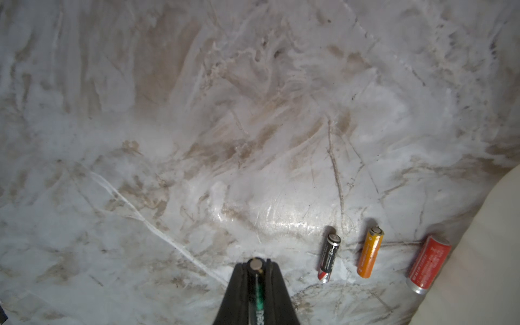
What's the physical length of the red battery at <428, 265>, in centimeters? Estimated 4.9 cm.
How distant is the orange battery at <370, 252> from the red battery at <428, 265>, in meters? About 0.046 m, straight-line.
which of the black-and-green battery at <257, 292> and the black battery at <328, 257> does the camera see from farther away My answer is the black battery.
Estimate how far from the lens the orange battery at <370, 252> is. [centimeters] That's 14.6 cm.
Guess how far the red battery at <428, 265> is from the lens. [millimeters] That's 145 mm.
